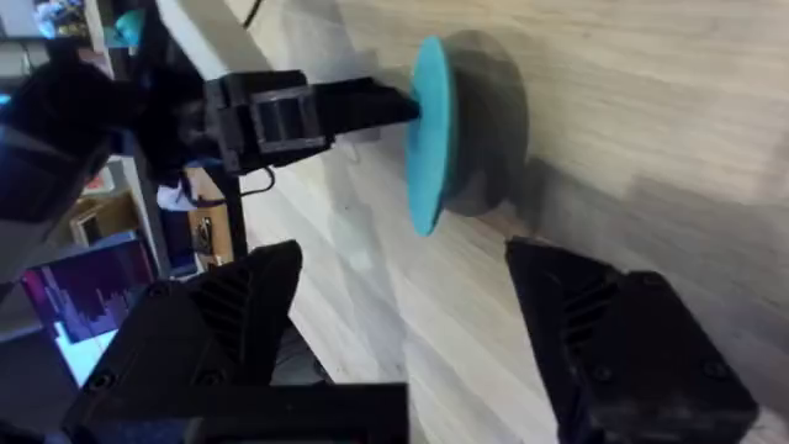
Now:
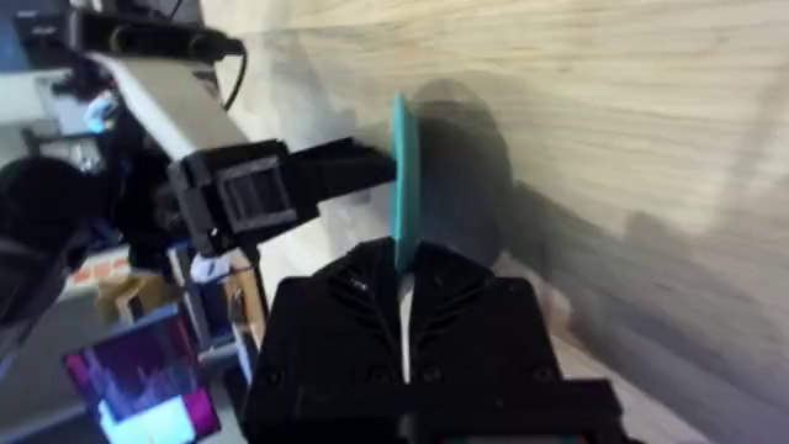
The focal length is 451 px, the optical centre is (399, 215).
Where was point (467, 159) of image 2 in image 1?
[487, 106]
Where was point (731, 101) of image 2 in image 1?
[719, 78]
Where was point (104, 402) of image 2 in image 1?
[60, 322]
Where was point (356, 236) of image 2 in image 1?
[358, 172]
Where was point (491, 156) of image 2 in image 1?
[510, 104]
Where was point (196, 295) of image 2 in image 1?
[158, 222]
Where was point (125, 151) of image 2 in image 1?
[148, 66]
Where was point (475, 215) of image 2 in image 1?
[486, 156]
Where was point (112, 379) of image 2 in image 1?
[70, 300]
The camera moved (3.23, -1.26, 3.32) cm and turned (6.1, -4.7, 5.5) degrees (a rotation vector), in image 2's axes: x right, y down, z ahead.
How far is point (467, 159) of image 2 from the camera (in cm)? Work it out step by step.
In image 1: (487, 106)
Lens distortion: small
With the camera's turn undone = (487, 106) rotated by (-6.1, 4.7, -5.5) degrees = (515, 145)
Parallax in x = 515 - 467 = 48 px
Pixels from centre = 515 - 399 = 116 px
Depth = (focal length * move right - pixels from centre * move ahead) / parallax = (451 * 3.23 - 116 * 3.32) / 48 = (1456.73 - 385.12) / 48 = 1071.61 / 48 = 22.3 cm
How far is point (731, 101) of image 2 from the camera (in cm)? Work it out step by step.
In image 1: (719, 78)
Lens distortion: small
With the camera's turn undone = (719, 78) rotated by (-6.1, 4.7, -5.5) degrees = (754, 90)
Parallax in x = 754 - 731 = 23 px
Pixels from centre = 754 - 399 = 355 px
Depth = (focal length * move right - pixels from centre * move ahead) / parallax = (451 * 3.23 - 355 * 3.32) / 23 = (1456.73 - 1178.6) / 23 = 278.13 / 23 = 12.1 cm
